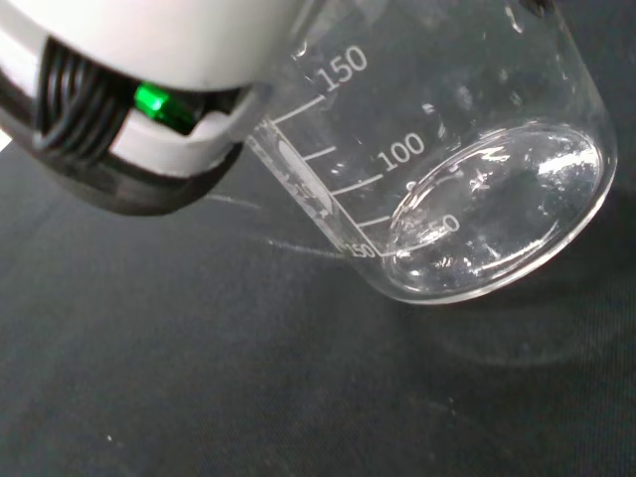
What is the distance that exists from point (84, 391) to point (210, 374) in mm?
60

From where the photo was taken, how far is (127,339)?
0.723 ft

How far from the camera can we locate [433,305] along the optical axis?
150 millimetres

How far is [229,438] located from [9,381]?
138 millimetres

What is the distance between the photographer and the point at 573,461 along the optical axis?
10.8 centimetres

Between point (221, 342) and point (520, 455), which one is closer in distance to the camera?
point (520, 455)

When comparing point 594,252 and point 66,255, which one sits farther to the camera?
point 66,255

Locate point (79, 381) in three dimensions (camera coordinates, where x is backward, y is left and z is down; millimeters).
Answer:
(-218, 86, 51)

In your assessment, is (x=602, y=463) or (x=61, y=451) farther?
(x=61, y=451)

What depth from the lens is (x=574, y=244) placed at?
0.140 metres

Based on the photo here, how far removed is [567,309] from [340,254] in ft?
0.241

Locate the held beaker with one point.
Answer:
(467,190)

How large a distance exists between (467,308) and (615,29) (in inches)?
4.18

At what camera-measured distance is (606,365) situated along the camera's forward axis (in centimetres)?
11.6

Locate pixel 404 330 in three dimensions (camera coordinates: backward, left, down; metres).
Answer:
(-0.150, -0.021, 0.023)

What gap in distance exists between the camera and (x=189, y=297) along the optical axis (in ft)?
0.709

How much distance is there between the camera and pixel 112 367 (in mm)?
213

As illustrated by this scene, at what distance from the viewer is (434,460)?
12.2 cm
